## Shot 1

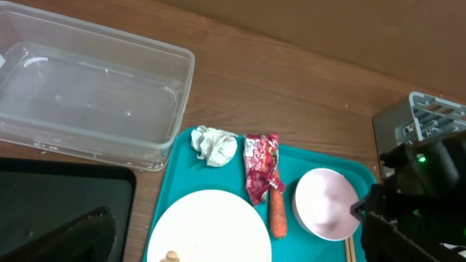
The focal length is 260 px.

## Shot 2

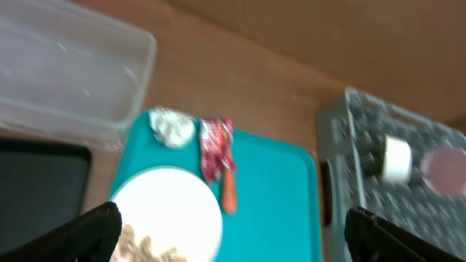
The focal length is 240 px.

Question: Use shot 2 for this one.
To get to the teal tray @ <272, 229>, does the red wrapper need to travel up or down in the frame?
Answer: Down

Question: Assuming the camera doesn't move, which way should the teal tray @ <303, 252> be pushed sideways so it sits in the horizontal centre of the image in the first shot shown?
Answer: Left

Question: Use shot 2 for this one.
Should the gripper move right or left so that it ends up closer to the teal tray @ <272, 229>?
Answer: Right

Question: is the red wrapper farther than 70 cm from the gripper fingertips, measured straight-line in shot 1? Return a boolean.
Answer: False

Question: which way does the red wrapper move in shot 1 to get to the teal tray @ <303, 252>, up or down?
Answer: Down

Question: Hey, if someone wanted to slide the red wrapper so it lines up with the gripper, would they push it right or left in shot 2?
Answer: Right

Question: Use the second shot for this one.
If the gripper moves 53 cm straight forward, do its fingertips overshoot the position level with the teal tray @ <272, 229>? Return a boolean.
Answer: True

